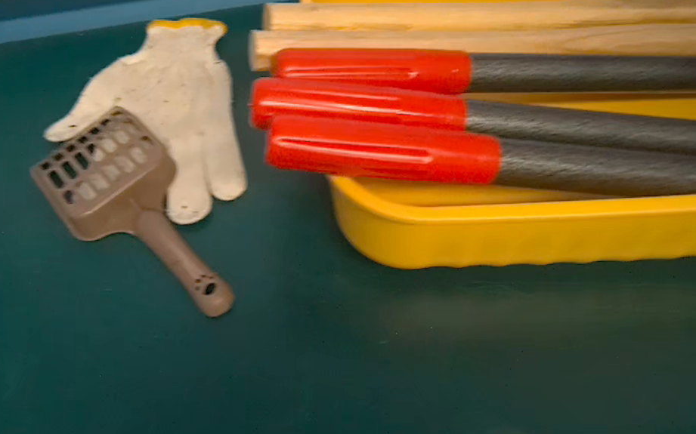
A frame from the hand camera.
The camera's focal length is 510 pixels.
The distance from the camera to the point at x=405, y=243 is 11 inches.
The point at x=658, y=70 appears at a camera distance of 14 inches.
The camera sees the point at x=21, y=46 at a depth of 17 inches.
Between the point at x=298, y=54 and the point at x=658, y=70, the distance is 9 inches.
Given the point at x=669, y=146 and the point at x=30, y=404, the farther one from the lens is the point at x=669, y=146.
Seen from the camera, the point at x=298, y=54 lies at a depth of 11 inches.
